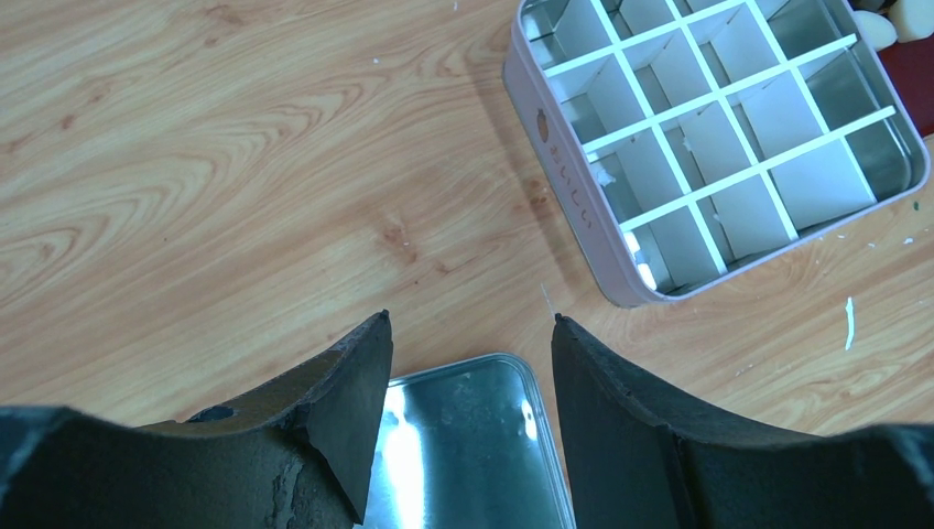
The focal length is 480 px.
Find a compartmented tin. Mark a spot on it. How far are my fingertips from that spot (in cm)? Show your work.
Where the fingertips would meet: at (471, 325), depth ≈ 14.9 cm
Compartmented tin: at (721, 131), depth ≈ 26.5 cm
Forward = object depth − fingertip depth = 26.5 − 14.9 = 11.6 cm
Right of the fingertips ≈ 14.0 cm
Down from the fingertips ≈ -9.5 cm
Distance = √(forward² + right² + down²) = √(11.6² + 14.0² + (-9.5)²) = 20.5 cm
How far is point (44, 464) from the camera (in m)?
0.032
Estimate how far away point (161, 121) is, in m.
0.285
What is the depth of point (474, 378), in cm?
27.5
